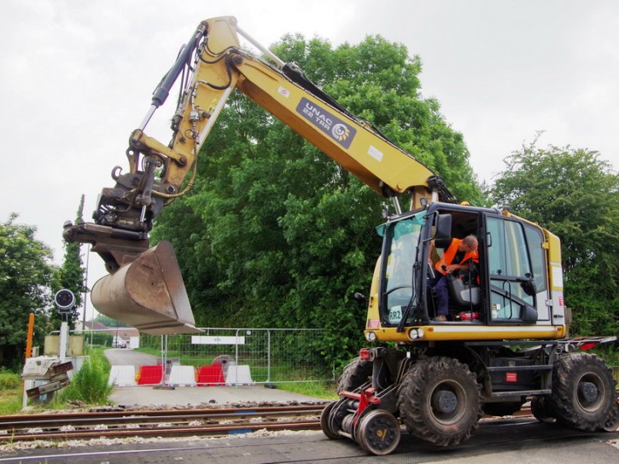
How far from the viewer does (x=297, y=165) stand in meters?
16.4

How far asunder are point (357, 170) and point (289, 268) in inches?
366

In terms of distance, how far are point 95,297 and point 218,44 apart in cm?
358

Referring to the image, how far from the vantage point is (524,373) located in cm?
698

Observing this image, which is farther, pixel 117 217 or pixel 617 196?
pixel 617 196

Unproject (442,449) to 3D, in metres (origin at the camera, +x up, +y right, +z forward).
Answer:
(-2.43, 1.48, 6.41)

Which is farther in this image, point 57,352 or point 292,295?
point 292,295

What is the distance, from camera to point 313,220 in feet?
52.2

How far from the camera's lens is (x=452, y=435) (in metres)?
6.18

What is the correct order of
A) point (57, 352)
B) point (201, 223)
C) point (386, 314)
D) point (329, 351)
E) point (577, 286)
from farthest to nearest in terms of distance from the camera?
point (201, 223), point (577, 286), point (329, 351), point (57, 352), point (386, 314)

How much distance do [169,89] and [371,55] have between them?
498 inches

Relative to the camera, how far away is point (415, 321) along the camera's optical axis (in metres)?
6.44

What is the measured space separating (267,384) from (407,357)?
9040 millimetres

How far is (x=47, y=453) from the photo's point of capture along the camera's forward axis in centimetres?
616

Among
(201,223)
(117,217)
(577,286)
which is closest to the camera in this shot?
(117,217)

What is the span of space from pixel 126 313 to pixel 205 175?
16.8m

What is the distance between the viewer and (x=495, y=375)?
6.80 metres

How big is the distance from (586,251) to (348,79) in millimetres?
9936

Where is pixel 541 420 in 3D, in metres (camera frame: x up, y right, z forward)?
(-2.54, 3.14, 7.79)

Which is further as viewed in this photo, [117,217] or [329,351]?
[329,351]

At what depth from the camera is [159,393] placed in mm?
12908

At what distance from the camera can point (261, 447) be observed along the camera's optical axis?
6.45 metres

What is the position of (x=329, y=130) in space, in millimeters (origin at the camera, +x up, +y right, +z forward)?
(1406, 283, 7956)
